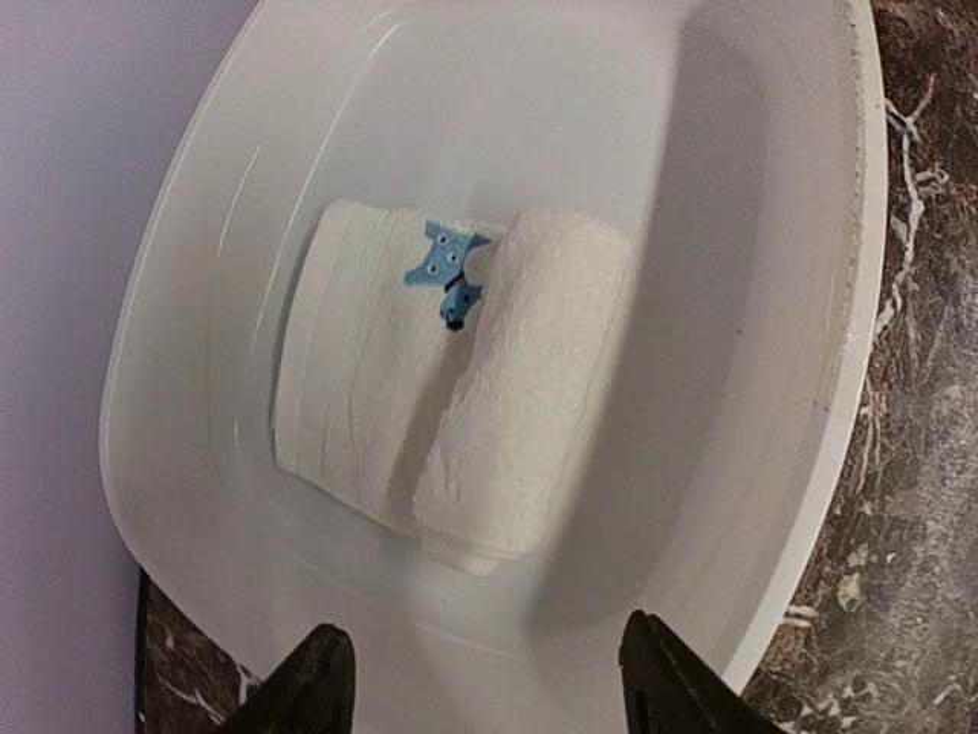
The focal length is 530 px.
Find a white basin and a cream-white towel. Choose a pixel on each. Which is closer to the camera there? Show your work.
White basin: at (856, 308), depth ≈ 11.0 cm
Cream-white towel: at (457, 405), depth ≈ 18.4 cm
Comparison: 11.0 < 18.4
Answer: white basin
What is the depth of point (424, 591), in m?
0.221
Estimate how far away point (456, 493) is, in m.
0.180
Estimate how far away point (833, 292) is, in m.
0.118
